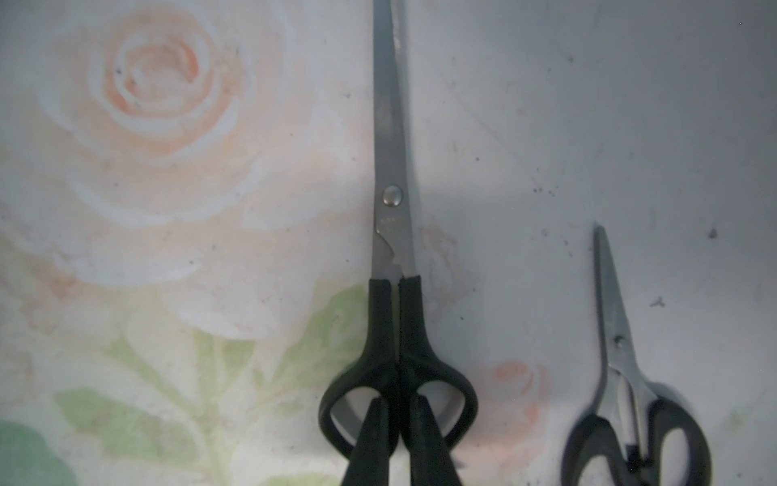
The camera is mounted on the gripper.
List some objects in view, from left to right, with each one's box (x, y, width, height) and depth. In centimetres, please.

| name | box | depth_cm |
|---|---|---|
| black handled scissors | [318, 0, 160, 486] | 9.4 |
| black handled scissors | [561, 226, 150, 260] | 10.4 |

